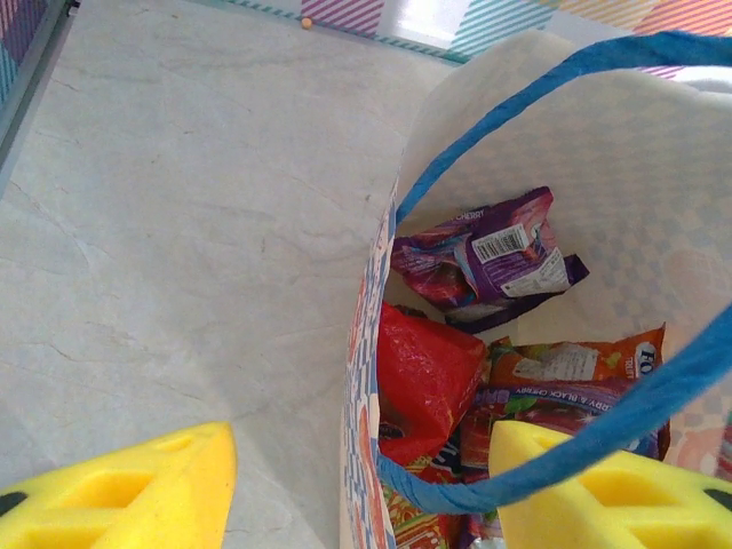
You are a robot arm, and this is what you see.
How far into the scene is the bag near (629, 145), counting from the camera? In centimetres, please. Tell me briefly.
It's 22.2 centimeters away.
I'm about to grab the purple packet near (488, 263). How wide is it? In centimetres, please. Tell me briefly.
10.1 centimeters, roughly.
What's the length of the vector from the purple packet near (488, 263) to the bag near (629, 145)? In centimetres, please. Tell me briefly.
roughly 11.4 centimeters
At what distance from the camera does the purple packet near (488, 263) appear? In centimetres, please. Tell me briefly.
Somewhere near 31.0 centimeters.
